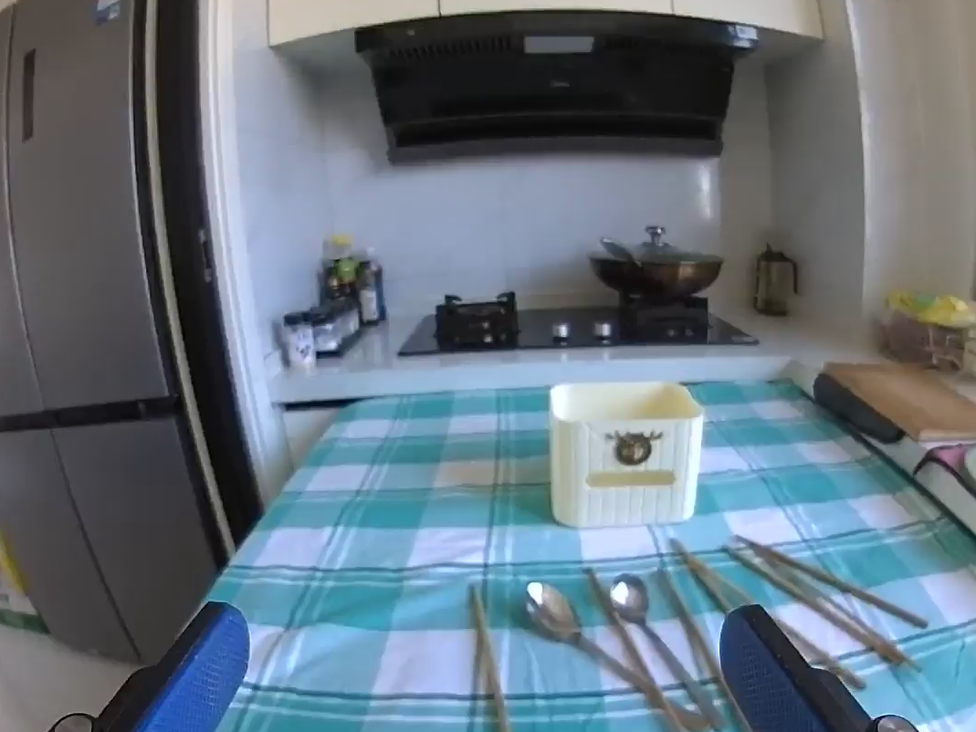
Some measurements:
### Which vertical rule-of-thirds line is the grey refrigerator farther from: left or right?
right

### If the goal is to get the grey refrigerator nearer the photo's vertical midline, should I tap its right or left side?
left

